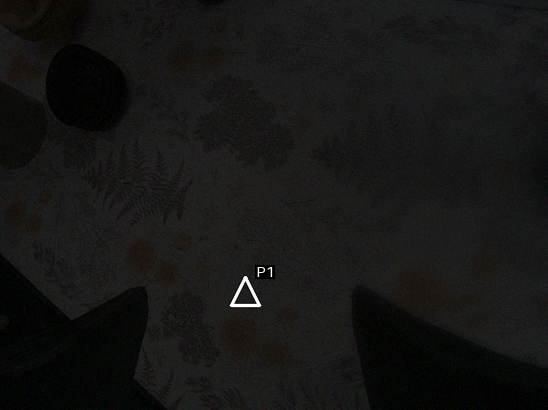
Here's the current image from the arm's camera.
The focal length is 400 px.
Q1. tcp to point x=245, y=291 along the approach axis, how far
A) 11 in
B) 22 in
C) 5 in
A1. C

